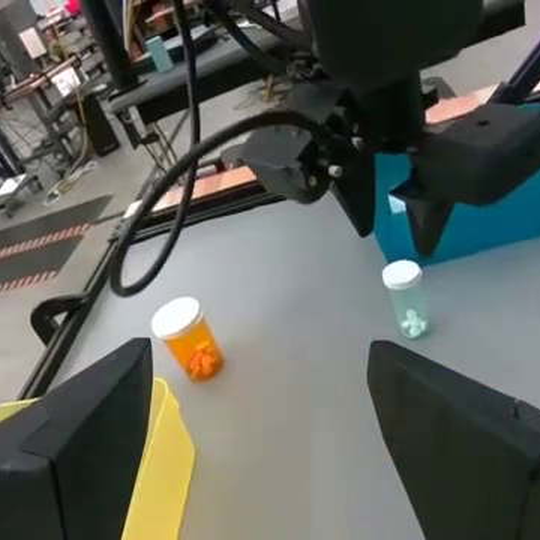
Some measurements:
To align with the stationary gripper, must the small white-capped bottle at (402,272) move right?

no

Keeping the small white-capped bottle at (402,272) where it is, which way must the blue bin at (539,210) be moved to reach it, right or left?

left

